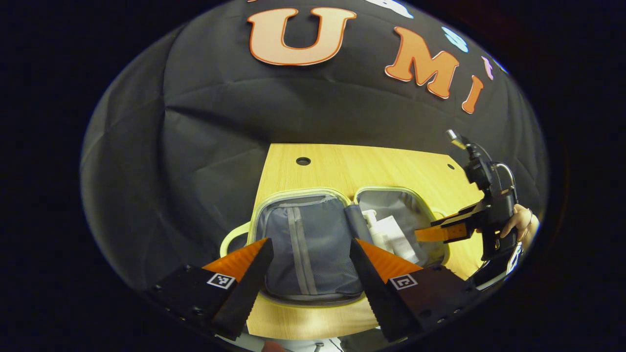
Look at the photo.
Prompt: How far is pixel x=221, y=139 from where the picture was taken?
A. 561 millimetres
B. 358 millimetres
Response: A.

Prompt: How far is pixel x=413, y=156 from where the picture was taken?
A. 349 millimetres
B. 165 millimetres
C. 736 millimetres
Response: C.

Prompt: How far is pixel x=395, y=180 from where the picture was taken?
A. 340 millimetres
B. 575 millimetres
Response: B.

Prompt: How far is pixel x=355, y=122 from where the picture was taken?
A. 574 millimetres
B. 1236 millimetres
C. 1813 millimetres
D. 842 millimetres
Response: A.

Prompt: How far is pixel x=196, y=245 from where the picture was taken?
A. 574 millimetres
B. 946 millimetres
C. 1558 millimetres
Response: A.

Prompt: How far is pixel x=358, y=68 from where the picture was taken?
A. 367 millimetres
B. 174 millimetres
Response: A.

